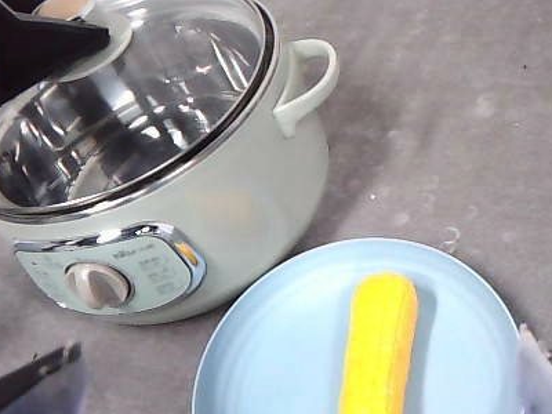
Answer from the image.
To tow the corn closer to the centre of the photo, which side of it should the rope be tied to, left or right?
Answer: left
Which half of the picture (right or left) would you mask so that the corn stays visible?
Answer: left
